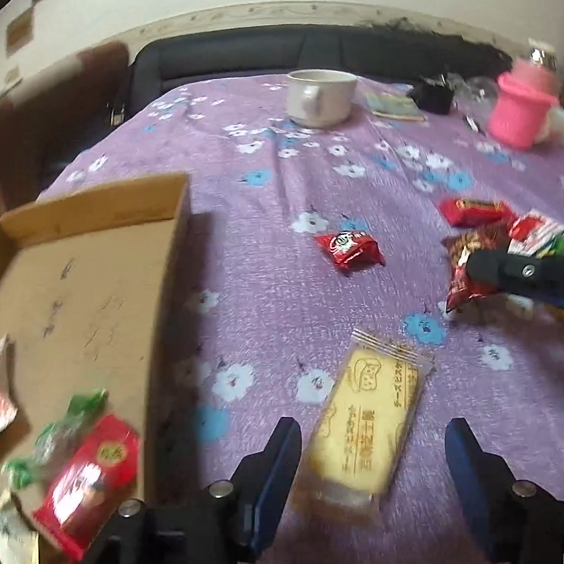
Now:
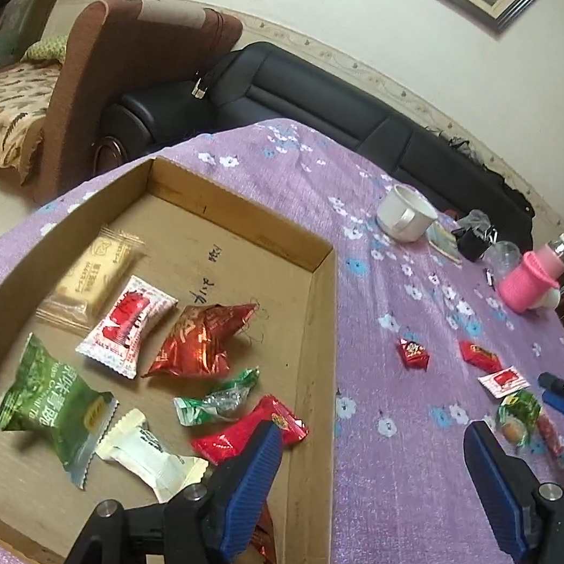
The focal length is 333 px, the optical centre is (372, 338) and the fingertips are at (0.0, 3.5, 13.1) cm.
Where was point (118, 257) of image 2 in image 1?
out of view
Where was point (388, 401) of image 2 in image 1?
[315, 340]
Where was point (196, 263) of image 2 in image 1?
[48, 291]
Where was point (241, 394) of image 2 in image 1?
[61, 435]
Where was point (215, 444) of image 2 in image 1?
[46, 509]
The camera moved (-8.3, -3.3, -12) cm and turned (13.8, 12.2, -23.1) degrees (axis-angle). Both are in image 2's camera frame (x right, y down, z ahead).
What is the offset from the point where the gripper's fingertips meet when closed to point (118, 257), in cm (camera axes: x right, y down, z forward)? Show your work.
Same point in image 1: out of view, so can't triangulate
Depth by eye ≈ 17.2 cm
Right of the camera ≈ -17.2 cm
Down from the camera ≈ -5.5 cm
Offset = (right, down, depth) - fingertips = (-17.2, -5.5, 17.2) - (0.0, 3.5, 13.1) = (-17.2, -9.0, 4.1) cm
Between the fingers? no
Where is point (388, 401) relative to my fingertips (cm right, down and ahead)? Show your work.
Same point in image 1: (315, 340)
Lens distortion: small
Without the rotation = (315, 340) rotated by (-13.8, -12.2, 23.1) degrees = (225, 383)
Disparity in x = 225 - 388 = -163 px
Pixels from centre = 225 - 372 = -147 px
Depth = (focal length · move right - pixels from centre · move ahead) / disparity = (333 · (-8.3) - (-147) · (-12)) / (-163) = (-2763.9 - 1764) / (-163) = -4527.9 / (-163) = 27.8 cm
Right of the camera = (x - centre x) · depth / focal length = (388 - 372) · 27.8 / 333 = 1.3 cm
Down from the camera = (y - centre y) · depth / focal length = (401 - 338) · 27.8 / 333 = 5.3 cm
Offset = (right, down, depth) - fingertips = (1.3, 5.3, 27.8) - (0.0, 3.5, 13.1) = (1.3, 1.8, 14.7) cm
Between the fingers? no
